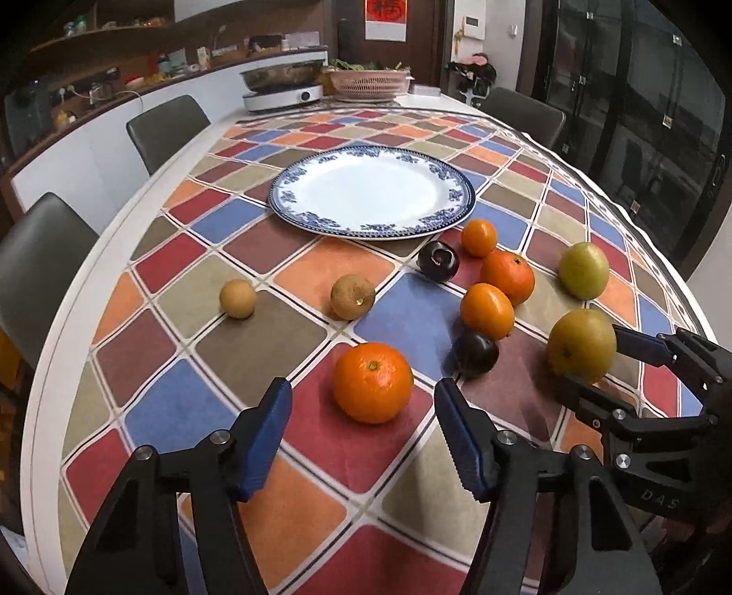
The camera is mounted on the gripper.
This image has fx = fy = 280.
Input: How far would I have to move to get from the yellow-green pear at pixel (580, 345) to the surface at (321, 421) in a straight line?
Output: Approx. 150 millimeters.
Input: How far would I have to move to get from the big orange at pixel (373, 382) to the surface at (410, 489) in a straight line?
Output: Approx. 59 millimeters.
Input: How far would I have to move to get from the surface at (336, 376) to the surface at (557, 439) in a straight line?
Output: Approx. 136 millimeters.
